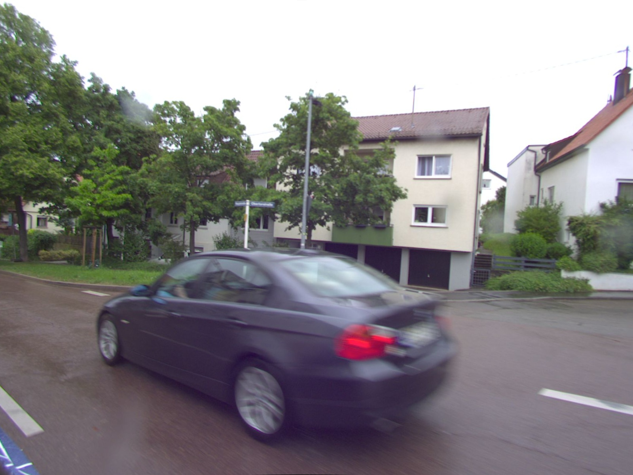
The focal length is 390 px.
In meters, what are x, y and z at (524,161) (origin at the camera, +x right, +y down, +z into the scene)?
(15.25, -5.42, 29.50)

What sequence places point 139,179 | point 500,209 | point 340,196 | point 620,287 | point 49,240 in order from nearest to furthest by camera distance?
point 340,196 < point 139,179 < point 620,287 < point 49,240 < point 500,209

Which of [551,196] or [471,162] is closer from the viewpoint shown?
[471,162]

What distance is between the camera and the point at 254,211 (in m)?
16.7

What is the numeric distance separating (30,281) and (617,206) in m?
25.8

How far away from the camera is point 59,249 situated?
35759mm

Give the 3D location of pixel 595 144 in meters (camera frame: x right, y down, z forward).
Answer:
(14.38, -4.69, 20.84)

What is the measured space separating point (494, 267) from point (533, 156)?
11.1 meters

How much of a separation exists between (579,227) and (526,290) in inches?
383

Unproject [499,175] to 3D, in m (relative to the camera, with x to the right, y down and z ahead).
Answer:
(23.95, -7.96, 52.40)

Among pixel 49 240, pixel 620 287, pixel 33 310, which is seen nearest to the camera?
pixel 33 310

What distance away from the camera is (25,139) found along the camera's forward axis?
1979 centimetres

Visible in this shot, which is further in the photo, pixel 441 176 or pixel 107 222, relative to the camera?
pixel 107 222

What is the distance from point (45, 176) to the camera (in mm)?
19101

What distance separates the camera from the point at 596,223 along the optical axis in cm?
1944

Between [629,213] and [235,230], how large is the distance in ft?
65.7

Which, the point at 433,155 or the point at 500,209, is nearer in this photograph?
the point at 433,155

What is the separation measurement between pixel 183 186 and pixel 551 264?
19153 mm

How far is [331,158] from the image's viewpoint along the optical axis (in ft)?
60.5

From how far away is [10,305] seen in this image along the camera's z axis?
28.3 feet

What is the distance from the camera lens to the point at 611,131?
20.7 meters

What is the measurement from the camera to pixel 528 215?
80.2 feet

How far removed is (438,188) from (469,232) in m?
2.82
